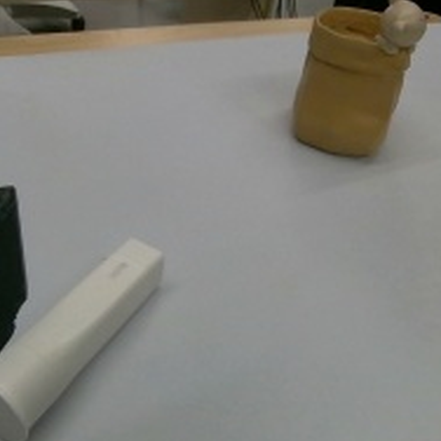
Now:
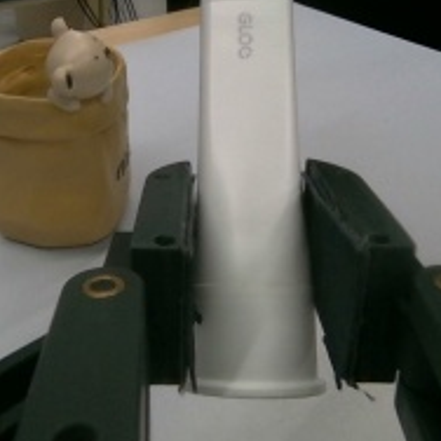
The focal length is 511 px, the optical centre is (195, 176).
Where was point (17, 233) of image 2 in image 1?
[315, 138]
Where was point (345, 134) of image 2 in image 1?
out of view
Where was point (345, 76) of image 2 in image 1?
out of view
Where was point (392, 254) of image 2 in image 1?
on the gripper
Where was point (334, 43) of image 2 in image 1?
out of view
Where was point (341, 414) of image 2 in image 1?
out of view
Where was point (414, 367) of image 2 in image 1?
on the gripper
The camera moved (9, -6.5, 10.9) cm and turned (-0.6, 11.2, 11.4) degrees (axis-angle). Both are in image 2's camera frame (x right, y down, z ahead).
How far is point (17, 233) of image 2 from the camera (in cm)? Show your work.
In image 1: (315, 138)
Lens distortion: small
With the camera's turn undone = (315, 138) rotated by (0.6, -11.2, -11.4) degrees = (204, 121)
Disparity in x = 204 − 17 = 187 px
Pixels from centre = 204 − 195 = 9 px
Depth = (focal length × move right − pixels from centre × move ahead) ÷ disparity = (511 × 9 − 9 × 10.9) ÷ 187 = (4599 − 98.1) ÷ 187 = 4500.9 ÷ 187 = 24.1 cm
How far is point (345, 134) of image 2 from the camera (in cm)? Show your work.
In image 1: out of view, so can't triangulate
Depth by eye ≈ 35.9 cm
